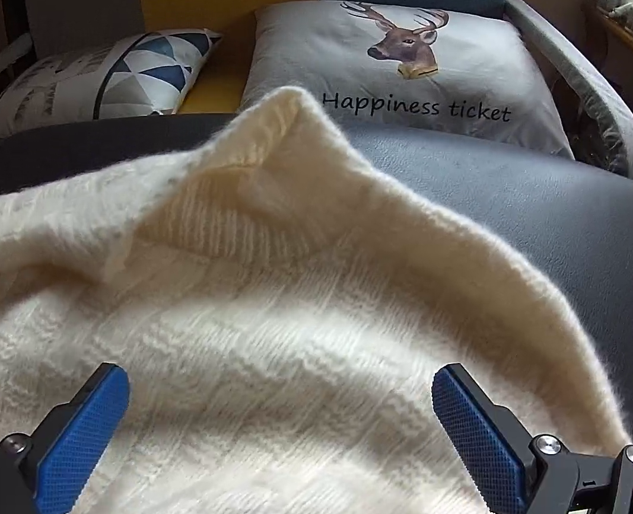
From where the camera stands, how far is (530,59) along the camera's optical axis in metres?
0.440

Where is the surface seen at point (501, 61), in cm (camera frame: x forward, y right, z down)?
(43.2, 28.0, -28.3)

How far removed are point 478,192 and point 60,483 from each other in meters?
0.229

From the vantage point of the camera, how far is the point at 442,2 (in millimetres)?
522

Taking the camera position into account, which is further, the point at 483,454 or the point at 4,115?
the point at 4,115

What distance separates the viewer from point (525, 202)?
0.642ft

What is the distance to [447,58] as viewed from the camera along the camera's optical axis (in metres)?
0.435

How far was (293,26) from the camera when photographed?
479 mm

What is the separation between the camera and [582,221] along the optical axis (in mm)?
188

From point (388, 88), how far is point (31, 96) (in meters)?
0.617

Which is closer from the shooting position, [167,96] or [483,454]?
[483,454]

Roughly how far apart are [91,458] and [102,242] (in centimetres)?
9.8

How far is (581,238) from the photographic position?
0.180m

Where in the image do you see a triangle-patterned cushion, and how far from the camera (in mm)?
[114, 78], 464 mm

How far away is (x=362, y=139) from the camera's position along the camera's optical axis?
0.224 metres

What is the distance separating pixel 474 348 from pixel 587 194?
0.158m

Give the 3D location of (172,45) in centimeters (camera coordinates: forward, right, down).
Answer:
(52.6, -24.3, -37.3)

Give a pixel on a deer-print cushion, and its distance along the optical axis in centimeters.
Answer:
(398, 67), 44.1 centimeters

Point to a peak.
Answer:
[286,108]

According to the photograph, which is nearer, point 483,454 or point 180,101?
point 483,454

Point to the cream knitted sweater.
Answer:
(280,346)
